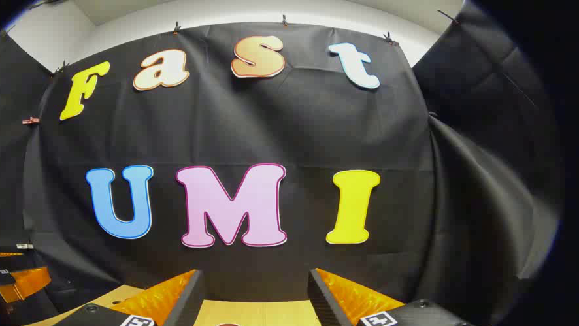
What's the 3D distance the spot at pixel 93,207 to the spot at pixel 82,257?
336mm
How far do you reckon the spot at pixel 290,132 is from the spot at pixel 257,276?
593mm
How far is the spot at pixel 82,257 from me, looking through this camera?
485mm
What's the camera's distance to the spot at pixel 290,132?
707mm
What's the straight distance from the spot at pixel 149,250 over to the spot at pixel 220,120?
613mm
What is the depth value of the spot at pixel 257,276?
651mm
